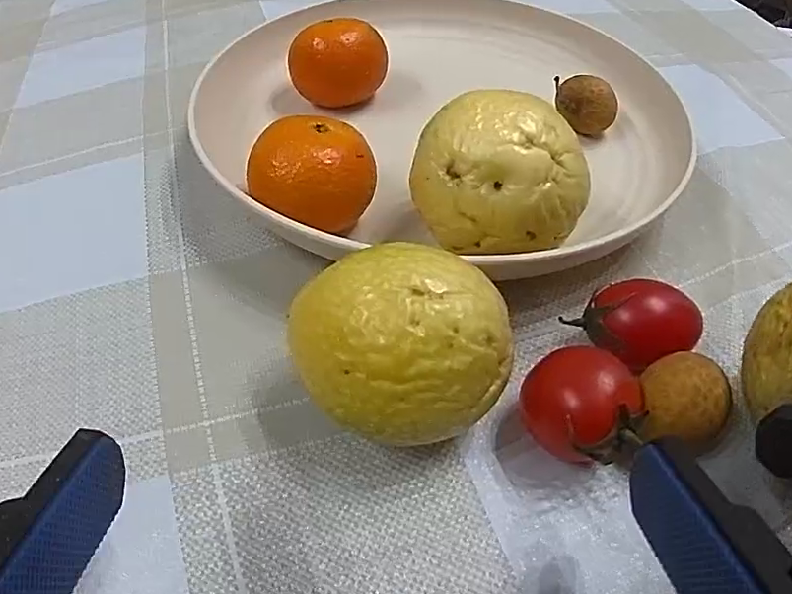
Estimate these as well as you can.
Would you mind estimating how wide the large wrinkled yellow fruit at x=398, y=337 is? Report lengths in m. ~0.056 metres.
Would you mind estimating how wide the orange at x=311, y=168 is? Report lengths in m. ~0.047 metres.
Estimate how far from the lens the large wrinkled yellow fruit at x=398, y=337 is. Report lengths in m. ~0.144 metres.
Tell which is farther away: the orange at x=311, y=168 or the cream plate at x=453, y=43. The cream plate.
